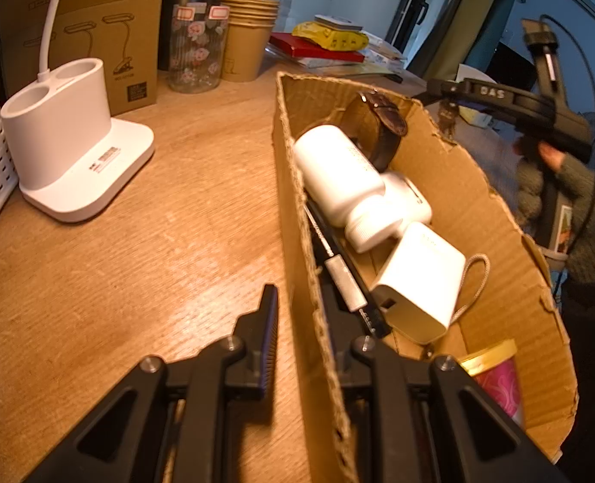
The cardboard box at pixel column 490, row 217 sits 0.130m from the camera.
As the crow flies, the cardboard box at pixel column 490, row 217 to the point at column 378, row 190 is 0.075m.
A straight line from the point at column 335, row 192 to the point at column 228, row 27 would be 0.246m long.
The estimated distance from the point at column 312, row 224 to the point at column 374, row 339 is 0.079m.
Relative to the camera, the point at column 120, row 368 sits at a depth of 0.090m.
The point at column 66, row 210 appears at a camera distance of 0.112m.
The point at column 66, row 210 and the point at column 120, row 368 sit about 0.098m from each other.
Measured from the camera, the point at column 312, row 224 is 0.145m away.
